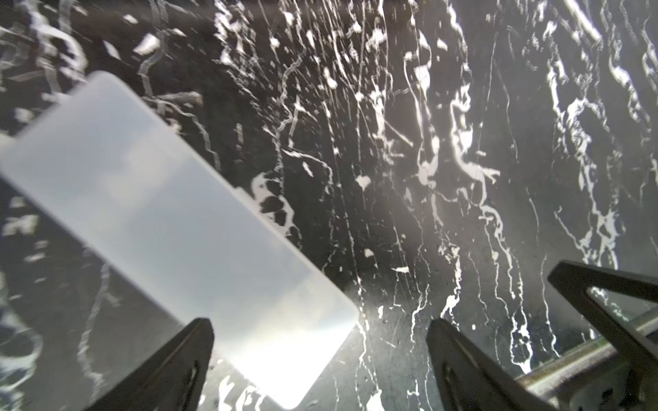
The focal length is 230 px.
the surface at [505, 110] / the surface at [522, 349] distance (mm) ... 203
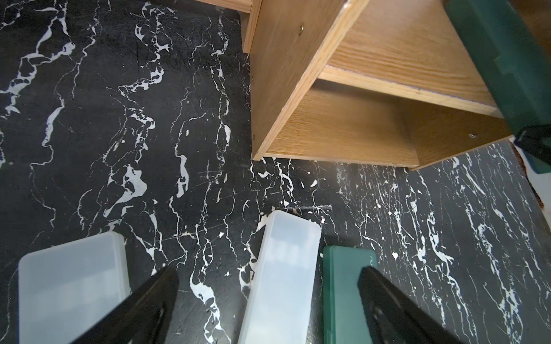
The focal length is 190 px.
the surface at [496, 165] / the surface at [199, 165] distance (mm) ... 678
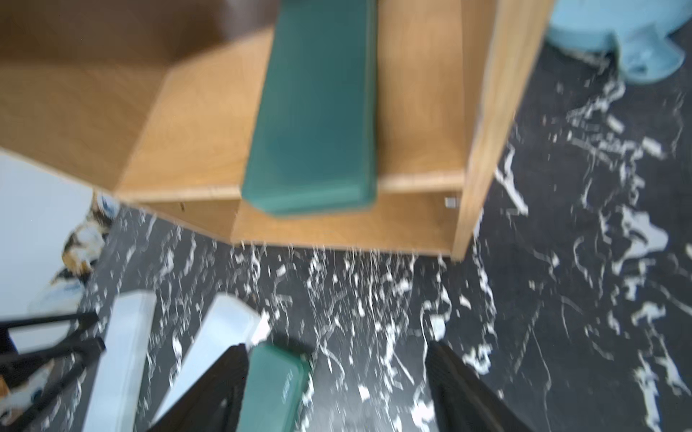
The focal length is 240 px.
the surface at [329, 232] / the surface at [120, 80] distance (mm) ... 264
